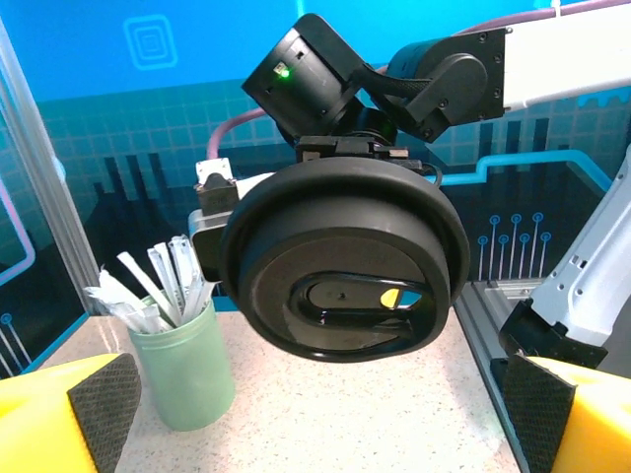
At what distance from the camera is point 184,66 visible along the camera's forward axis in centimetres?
62.2

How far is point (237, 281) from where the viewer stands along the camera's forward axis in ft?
0.428

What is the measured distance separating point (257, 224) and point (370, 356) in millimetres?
71

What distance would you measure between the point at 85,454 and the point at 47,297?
2.593 feet

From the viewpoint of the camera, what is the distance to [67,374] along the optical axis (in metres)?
0.079

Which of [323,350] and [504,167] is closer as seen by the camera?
[323,350]

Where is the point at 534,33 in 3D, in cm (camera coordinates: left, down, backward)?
(-14.6, -13.4, -25.2)

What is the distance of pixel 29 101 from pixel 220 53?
35.0 centimetres

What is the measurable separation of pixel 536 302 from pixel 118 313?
44.0 cm

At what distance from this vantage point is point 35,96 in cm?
66.1

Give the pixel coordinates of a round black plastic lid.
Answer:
(345,261)

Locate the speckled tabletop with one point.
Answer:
(394, 434)

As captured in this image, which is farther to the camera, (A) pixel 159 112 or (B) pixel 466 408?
(A) pixel 159 112

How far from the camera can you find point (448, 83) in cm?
24.2

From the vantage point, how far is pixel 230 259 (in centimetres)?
12.9

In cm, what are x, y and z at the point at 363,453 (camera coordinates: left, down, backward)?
(-5.5, 25.1, -43.9)

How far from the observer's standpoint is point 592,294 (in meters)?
0.354

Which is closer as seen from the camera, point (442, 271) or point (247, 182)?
point (442, 271)

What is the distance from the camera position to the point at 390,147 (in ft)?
0.662
